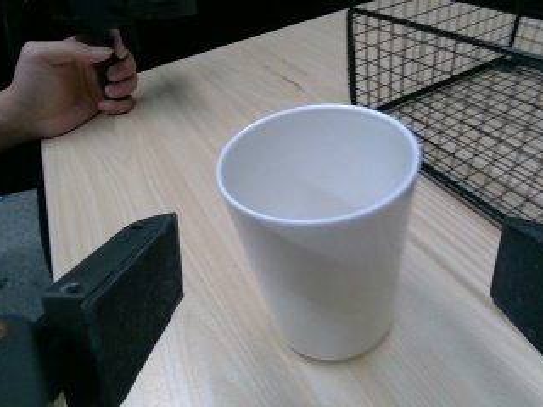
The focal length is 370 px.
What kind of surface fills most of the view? A light wood-grain tabletop
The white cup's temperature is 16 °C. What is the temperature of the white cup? 16 °C
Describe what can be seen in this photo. A white cup stands between two dark gripper jaws on a pale wooden surface. A black wire mesh basket is at the upper right, and a person's hand grips a dark object at the upper left.
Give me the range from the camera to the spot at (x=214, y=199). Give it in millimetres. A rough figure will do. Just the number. 287
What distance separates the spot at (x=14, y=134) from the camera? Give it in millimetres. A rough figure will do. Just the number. 383
